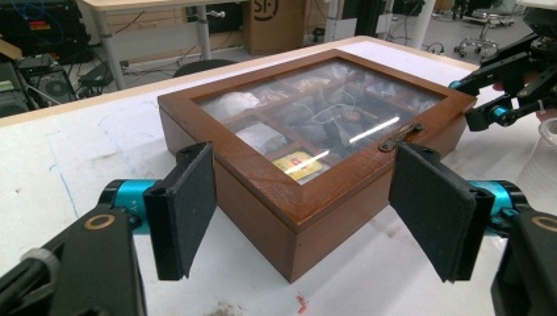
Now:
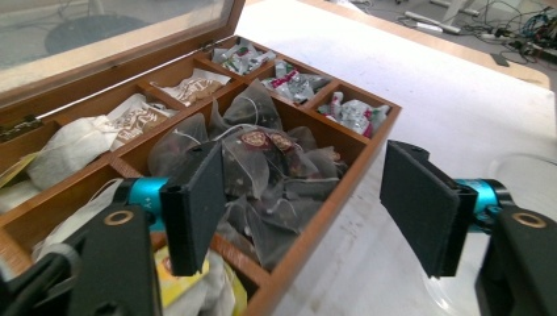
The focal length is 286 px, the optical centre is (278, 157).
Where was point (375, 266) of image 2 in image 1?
hidden
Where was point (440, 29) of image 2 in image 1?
hidden
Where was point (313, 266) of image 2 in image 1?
[389, 210]
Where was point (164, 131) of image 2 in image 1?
[287, 102]
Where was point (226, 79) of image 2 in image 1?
[327, 81]
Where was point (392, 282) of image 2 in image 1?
hidden
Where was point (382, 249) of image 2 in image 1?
hidden
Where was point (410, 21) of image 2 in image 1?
hidden
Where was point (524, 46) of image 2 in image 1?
out of view
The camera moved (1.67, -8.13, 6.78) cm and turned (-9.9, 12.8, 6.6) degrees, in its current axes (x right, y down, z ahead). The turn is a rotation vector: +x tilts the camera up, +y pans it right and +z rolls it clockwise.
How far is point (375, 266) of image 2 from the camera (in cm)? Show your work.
In image 1: hidden, so can't triangulate
Depth by eye ≈ 20.0 cm
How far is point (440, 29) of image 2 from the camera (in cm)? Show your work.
In image 1: hidden, so can't triangulate
Depth by eye ≈ 247.7 cm
